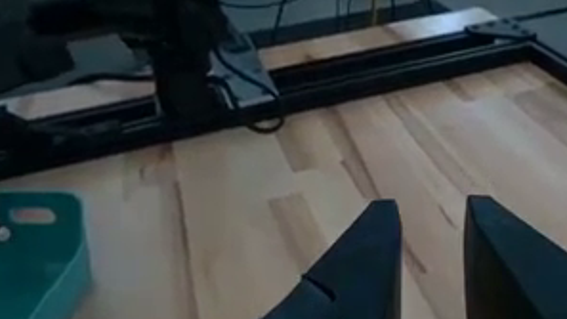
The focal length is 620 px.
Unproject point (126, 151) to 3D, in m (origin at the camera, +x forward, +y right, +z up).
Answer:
(0.595, -0.142, 0.008)

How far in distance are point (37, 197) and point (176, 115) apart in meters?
0.184

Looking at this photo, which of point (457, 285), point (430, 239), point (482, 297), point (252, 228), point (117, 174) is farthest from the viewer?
point (117, 174)

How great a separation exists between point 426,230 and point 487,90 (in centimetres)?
22.8

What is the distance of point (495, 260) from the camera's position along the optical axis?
7.8 centimetres

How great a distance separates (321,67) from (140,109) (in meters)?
0.190

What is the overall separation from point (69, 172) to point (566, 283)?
551 mm

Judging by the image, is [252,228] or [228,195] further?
[228,195]

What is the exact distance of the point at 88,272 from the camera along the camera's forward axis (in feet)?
1.407

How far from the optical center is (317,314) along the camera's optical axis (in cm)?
6.6

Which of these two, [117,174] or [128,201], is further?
[117,174]

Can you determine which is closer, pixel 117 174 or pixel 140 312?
pixel 140 312

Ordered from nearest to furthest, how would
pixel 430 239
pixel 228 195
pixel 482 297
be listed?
1. pixel 482 297
2. pixel 430 239
3. pixel 228 195

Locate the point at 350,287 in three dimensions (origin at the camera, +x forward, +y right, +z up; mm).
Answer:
(72, 8, -15)

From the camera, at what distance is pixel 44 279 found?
0.449 metres

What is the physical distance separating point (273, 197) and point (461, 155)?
0.525ft

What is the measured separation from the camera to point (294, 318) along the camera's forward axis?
66 mm

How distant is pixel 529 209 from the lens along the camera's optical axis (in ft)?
1.446

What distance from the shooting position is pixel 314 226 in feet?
1.514

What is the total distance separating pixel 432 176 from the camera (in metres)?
0.494

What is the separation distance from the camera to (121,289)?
0.435 meters

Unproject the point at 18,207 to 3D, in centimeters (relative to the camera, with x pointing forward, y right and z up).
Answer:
(44.6, -17.7, -3.1)

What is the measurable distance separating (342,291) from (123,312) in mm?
371
